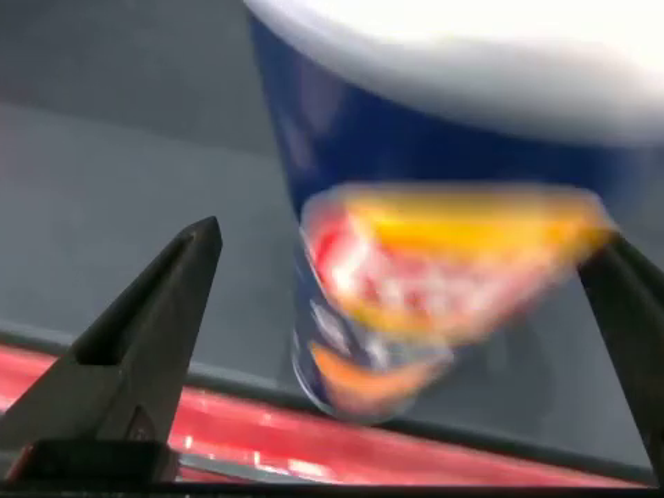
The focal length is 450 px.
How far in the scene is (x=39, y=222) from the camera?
0.261 m

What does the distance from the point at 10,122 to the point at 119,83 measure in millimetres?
70

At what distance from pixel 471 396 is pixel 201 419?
0.435 ft

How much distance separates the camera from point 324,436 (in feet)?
0.717

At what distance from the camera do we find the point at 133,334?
0.085m

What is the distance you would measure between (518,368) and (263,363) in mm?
129

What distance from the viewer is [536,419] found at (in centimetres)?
21.6

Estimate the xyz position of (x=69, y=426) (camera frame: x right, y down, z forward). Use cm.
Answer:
(-3.8, 2.6, 6.8)

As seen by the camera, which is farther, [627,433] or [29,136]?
[29,136]

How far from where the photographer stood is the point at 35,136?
0.963 feet

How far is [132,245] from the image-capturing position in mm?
256

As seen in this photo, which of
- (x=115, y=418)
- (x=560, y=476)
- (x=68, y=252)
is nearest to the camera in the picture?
(x=115, y=418)

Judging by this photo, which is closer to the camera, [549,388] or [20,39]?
[549,388]

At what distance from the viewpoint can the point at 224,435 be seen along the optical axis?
8.82 inches

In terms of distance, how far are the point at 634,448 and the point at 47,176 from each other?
0.350 metres

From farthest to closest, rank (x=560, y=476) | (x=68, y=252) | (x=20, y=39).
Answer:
(x=20, y=39)
(x=68, y=252)
(x=560, y=476)

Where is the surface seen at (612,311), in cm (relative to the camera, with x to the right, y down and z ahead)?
(6.5, 1.5, 10.1)

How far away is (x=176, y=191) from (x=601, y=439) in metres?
0.264

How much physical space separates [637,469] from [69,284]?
29.5 cm

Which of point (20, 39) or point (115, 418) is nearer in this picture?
point (115, 418)

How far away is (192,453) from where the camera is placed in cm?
22.1

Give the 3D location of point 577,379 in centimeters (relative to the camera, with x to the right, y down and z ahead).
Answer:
(12.7, 6.8, 22.7)

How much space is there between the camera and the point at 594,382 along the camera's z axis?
0.226 metres
